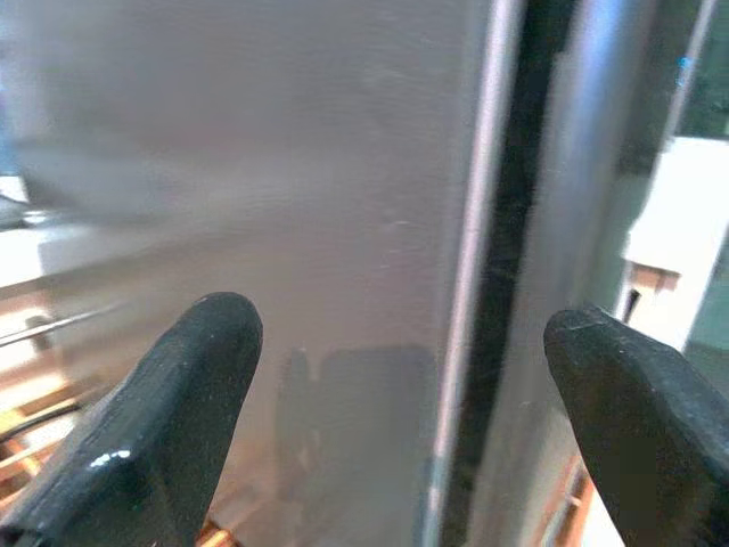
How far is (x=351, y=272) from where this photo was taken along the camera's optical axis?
18.2 centimetres

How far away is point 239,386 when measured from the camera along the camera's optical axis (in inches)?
3.56

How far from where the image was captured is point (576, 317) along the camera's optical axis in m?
0.091

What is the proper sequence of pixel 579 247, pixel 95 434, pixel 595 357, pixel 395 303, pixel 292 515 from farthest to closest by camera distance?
1. pixel 292 515
2. pixel 395 303
3. pixel 579 247
4. pixel 595 357
5. pixel 95 434

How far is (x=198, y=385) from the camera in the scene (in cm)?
7.0

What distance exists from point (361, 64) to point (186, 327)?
11.4 cm

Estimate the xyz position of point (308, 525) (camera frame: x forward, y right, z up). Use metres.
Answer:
(0.268, -0.033, -0.145)

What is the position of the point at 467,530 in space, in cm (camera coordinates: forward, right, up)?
(20.3, 4.5, -11.2)

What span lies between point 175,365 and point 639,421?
0.070 metres

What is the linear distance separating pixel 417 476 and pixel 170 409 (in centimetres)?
16.7

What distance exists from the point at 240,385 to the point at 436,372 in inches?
4.15

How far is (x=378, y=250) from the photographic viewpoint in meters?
0.171

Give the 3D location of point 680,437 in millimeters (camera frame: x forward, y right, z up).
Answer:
(61, 42, -21)

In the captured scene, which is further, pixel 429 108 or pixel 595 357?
pixel 429 108

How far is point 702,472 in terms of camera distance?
5.8 centimetres

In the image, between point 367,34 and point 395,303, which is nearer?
point 367,34

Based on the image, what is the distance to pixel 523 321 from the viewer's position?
15.4 cm

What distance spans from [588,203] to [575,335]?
0.067 m

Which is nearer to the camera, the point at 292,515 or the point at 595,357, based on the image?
the point at 595,357

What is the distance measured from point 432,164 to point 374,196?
0.079ft

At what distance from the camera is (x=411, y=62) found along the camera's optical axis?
0.144m

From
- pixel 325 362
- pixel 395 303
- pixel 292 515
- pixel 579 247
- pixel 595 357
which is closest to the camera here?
pixel 595 357

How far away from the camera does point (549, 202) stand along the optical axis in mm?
140
